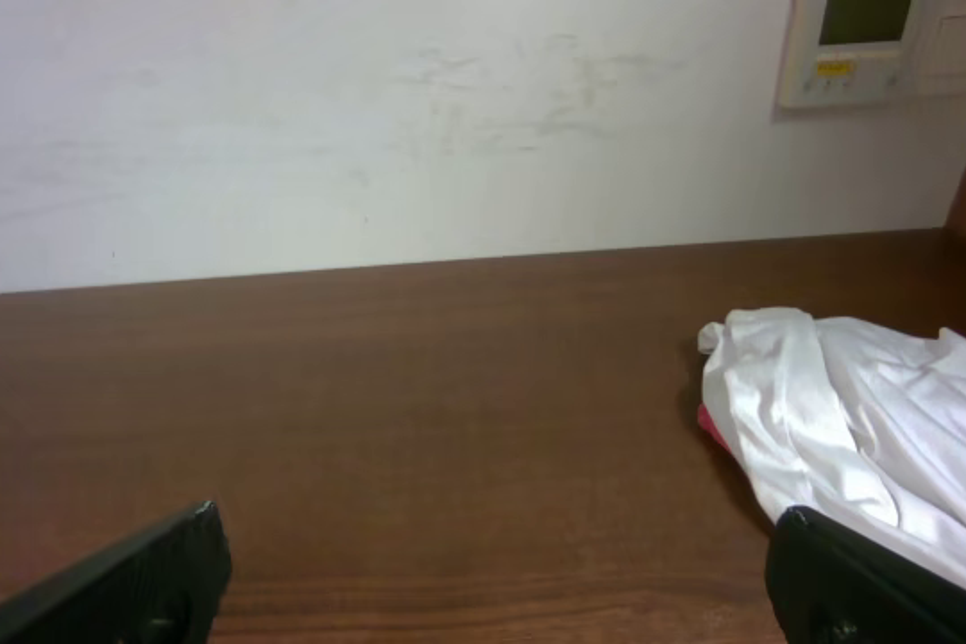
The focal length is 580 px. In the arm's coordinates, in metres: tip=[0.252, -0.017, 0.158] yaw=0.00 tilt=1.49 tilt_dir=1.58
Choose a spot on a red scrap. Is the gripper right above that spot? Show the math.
Red scrap: at (711, 426)
Going straight down, the gripper lands: below the image
Gap right in the image ≈ 0.121 m
Gap up in the image ≈ 0.212 m
Image right, in the arm's axes = (cos(yaw), sin(yaw)) = (cos(0.00), sin(0.00)) = (1.000, 0.000)
Image up, in the arm's axes = (-sin(yaw), cos(yaw)) = (0.000, 1.000)
Move = gap right × image right + gap up × image up = 0.121 × (1.000, 0.000) + 0.212 × (0.000, 1.000) = (0.121, 0.212) m
Target = tip + move = (0.252, -0.017) + (0.121, 0.212) = (0.373, 0.195) m
Distance to move = √(0.121² + 0.212²) = 0.244 m
Lined up (within 0.02 m)? 0.244 ≥ 0.02, so no
